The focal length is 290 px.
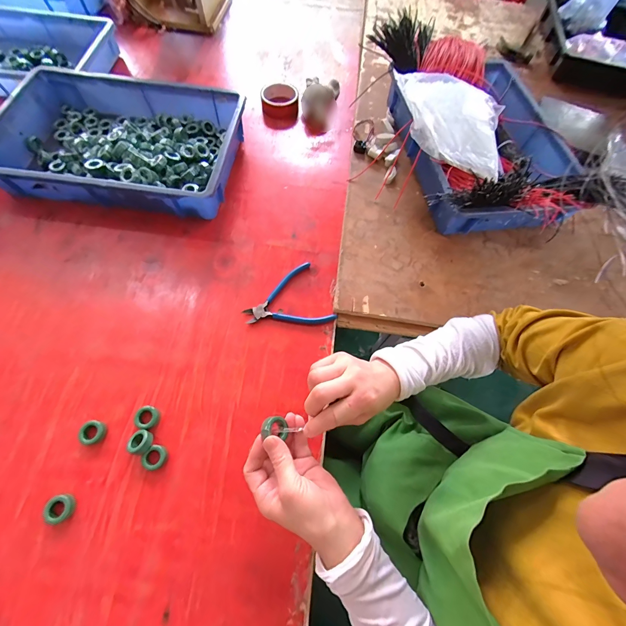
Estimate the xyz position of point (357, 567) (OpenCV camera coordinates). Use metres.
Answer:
(0.042, 0.238, 0.274)

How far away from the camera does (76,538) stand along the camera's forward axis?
35.9 centimetres

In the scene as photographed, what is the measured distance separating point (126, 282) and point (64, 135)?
398mm

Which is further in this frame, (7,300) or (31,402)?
(7,300)

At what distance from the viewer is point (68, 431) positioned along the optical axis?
41.0 cm

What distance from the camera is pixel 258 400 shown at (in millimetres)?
436

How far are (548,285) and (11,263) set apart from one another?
95.8 cm

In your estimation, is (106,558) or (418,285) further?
(418,285)

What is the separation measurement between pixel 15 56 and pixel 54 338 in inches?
30.22

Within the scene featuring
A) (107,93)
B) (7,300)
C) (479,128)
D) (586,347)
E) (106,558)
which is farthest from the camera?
(107,93)

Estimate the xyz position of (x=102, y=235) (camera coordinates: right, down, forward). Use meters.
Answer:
(-0.387, -0.143, 0.538)

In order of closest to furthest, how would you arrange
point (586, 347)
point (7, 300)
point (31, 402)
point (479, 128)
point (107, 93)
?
1. point (586, 347)
2. point (31, 402)
3. point (7, 300)
4. point (479, 128)
5. point (107, 93)

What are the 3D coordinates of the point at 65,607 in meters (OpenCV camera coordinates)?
(-0.283, 0.337, 0.335)

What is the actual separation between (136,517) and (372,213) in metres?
0.599

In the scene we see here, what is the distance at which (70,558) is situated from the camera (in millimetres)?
351

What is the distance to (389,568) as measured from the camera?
0.298m

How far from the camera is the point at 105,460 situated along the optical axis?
0.398 meters

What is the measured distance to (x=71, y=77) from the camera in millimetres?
599

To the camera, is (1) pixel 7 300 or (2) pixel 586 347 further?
(1) pixel 7 300

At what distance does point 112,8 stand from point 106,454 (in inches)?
44.49

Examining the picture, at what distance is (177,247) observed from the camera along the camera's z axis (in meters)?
0.529

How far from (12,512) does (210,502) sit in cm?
24.4

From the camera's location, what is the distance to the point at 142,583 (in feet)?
1.143
